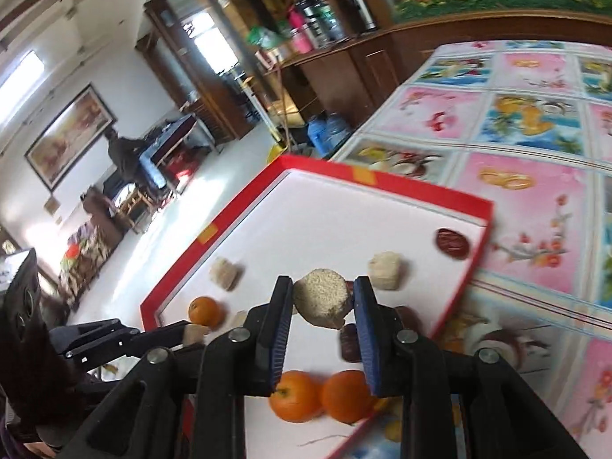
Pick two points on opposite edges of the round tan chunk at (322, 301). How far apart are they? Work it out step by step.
Physical size ≈ 2.7 cm
Edges: (322, 268), (322, 327)
Size in pixels = 327 - 268 = 59 px
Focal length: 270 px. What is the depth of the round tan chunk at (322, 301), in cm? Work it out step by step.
Depth = focal length · physical size / size in pixels = 270 · 2.7 / 59 = 12.4 cm
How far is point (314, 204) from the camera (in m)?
0.281
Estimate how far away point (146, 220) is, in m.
3.116
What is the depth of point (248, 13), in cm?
153.5
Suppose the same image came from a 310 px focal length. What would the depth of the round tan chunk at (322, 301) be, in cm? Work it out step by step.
Depth = focal length · physical size / size in pixels = 310 · 2.7 / 59 = 14.2 cm
